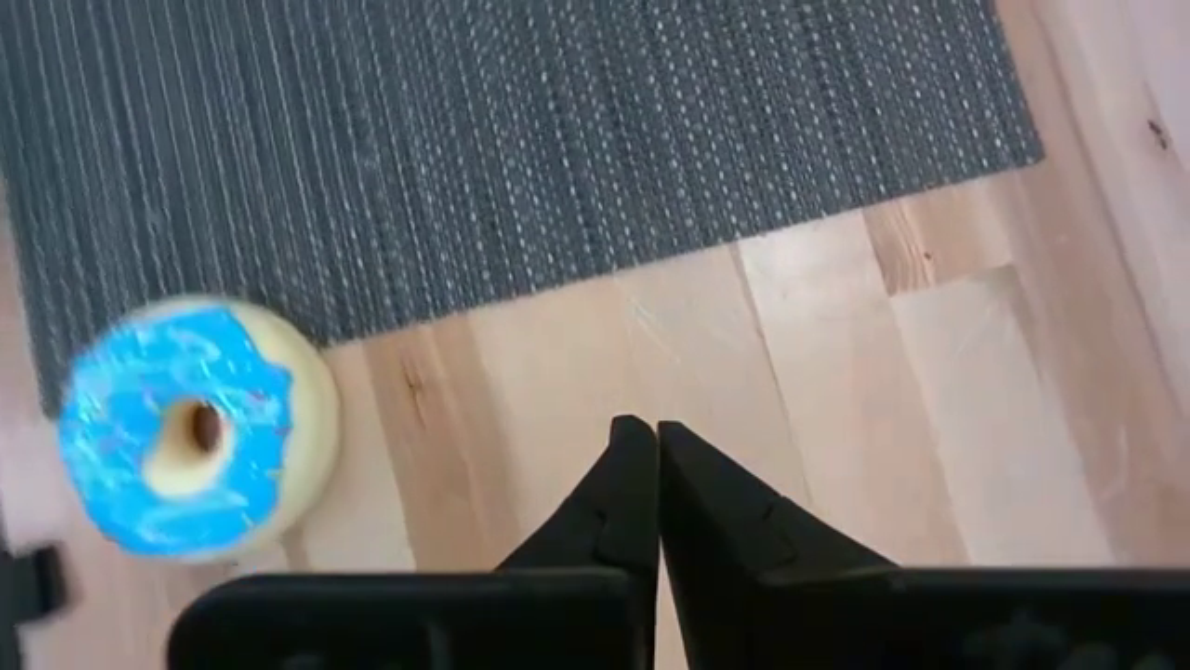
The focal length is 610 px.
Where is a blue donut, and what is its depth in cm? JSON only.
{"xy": [179, 356], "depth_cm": 17.6}
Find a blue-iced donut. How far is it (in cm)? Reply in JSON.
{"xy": [188, 501], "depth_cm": 17.2}
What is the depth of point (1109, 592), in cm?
3.6
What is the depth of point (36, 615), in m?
0.198
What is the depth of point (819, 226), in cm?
20.1
